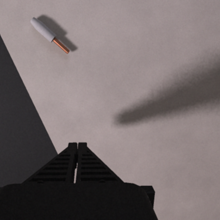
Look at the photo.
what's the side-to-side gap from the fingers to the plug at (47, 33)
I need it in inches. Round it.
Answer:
left by 1 in
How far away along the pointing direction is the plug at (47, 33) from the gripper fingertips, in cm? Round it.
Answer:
around 2 cm
